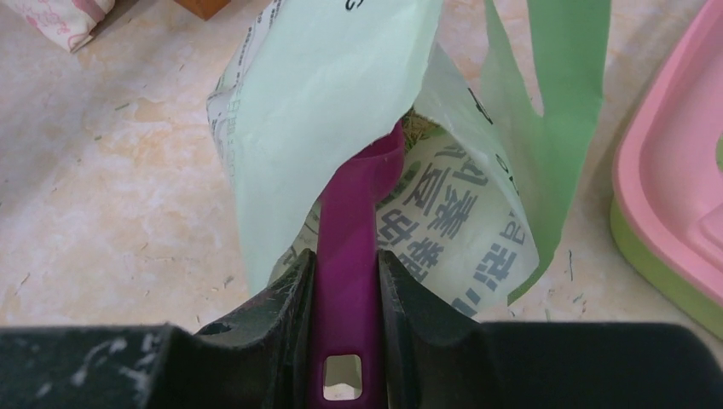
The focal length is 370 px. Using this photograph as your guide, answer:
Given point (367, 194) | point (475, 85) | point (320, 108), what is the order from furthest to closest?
point (475, 85)
point (367, 194)
point (320, 108)

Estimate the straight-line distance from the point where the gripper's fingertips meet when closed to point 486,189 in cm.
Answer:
7.6

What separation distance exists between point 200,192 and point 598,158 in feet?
1.162

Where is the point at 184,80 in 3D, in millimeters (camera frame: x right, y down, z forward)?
(-184, -131, 380)

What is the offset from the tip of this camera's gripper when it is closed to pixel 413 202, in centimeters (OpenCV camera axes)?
(3.2, -2.3, 4.7)

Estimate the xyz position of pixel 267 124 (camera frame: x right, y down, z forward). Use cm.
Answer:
(-3.4, -2.9, 13.1)

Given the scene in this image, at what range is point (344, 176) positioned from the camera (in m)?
0.164

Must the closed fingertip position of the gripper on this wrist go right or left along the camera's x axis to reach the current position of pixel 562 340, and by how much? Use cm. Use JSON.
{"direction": "right", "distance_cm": 2.2}

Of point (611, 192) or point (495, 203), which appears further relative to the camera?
point (611, 192)

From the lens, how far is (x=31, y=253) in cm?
32.0

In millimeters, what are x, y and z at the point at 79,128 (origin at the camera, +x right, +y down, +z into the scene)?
(-284, -79, 366)

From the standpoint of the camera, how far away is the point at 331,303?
11.7 centimetres

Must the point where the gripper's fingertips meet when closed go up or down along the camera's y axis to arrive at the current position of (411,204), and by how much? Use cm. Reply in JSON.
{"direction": "up", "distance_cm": 2.2}

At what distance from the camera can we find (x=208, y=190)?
0.332 metres

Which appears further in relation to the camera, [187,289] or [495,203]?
[187,289]

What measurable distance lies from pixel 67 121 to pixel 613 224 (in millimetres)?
511

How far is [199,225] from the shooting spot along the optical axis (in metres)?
0.320

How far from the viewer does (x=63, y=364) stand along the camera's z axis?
0.031 metres

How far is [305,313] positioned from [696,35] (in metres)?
0.334

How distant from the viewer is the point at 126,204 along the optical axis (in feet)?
1.088

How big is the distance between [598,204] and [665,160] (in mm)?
96

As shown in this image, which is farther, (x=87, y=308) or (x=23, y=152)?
(x=23, y=152)

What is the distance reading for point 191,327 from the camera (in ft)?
0.948

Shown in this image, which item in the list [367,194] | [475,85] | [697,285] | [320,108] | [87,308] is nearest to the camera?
[320,108]

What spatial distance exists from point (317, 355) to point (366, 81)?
8.4 centimetres

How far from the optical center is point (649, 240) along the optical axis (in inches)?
8.32

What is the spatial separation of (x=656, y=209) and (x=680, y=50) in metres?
0.133
